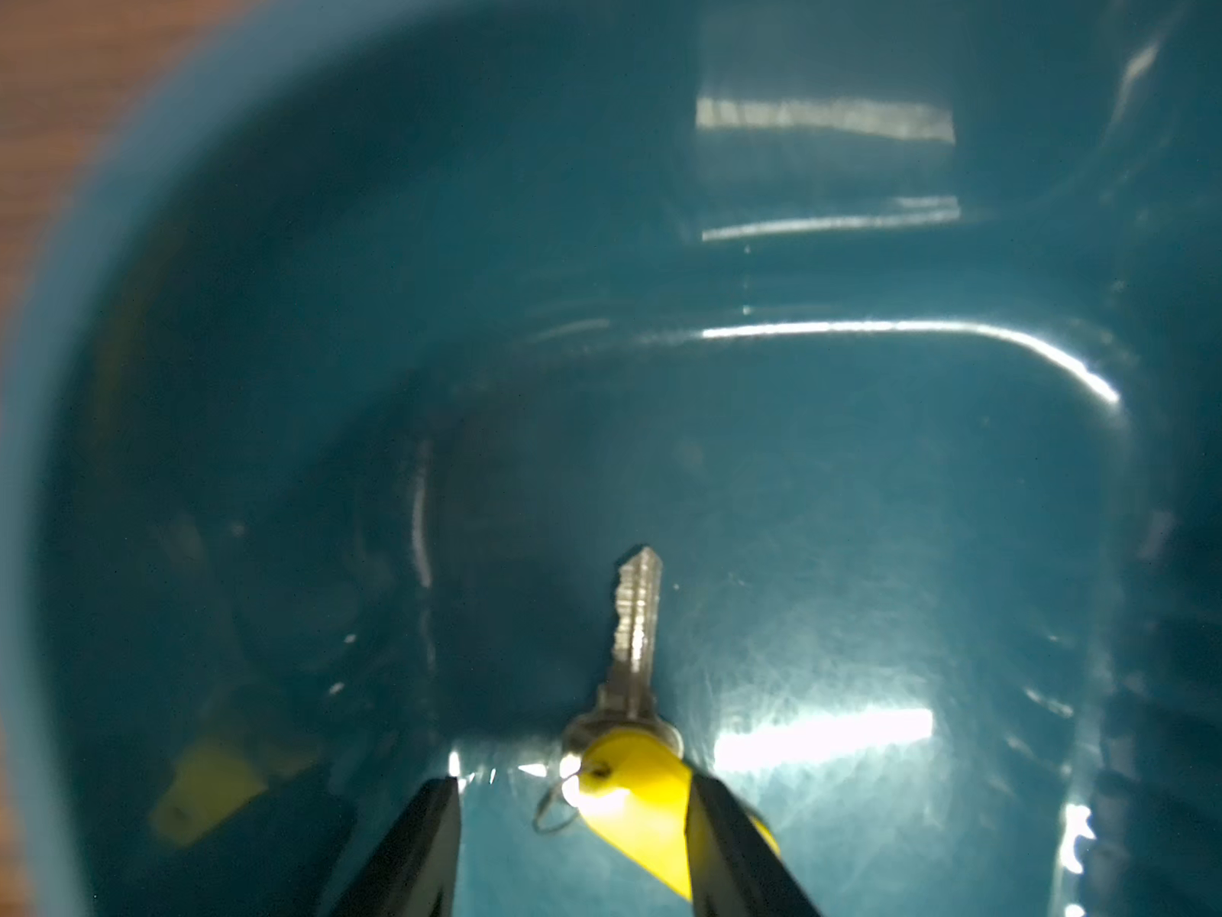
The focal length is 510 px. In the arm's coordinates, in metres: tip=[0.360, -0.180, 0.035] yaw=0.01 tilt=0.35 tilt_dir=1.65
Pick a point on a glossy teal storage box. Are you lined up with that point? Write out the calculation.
Glossy teal storage box: at (951, 456)
Going straight down, the gripper lands at: (564, 757)
Offset right in the image ~ 0.071 m
Offset up in the image ~ 0.056 m
Image right, in the arm's axes = (cos(yaw), sin(yaw)) = (cos(0.01), sin(0.01)) = (1.000, 0.010)
Image up, in the arm's axes = (-sin(yaw), cos(yaw)) = (-0.010, 1.000)
Move = offset right * image right + offset up * image up = 0.071 * (1.000, 0.010) + 0.056 * (-0.010, 1.000) = (0.070, 0.057) m
New position = tip + move = (0.360, -0.180) + (0.070, 0.057) = (0.430, -0.123) m
Distance to move = sqrt(0.070**2 + 0.057**2) = 0.090 m
Lined up (within 0.02 m)? 0.090 >= 0.02, so no
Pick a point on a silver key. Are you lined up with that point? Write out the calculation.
Silver key: at (625, 695)
Going straight down, the gripper lands at: (564, 757)
Offset right in the image ~ 0.012 m
Offset up in the image ~ 0.012 m
Image right, in the arm's axes = (cos(yaw), sin(yaw)) = (cos(0.01), sin(0.01)) = (1.000, 0.010)
Image up, in the arm's axes = (-sin(yaw), cos(yaw)) = (-0.010, 1.000)
Move = offset right * image right + offset up * image up = 0.012 * (1.000, 0.010) + 0.012 * (-0.010, 1.000) = (0.012, 0.012) m
New position = tip + move = (0.360, -0.180) + (0.012, 0.012) = (0.372, -0.168) m
Distance to move = sqrt(0.012**2 + 0.012**2) = 0.017 m
Lined up (within 0.02 m)? 0.017 < 0.02, so yes
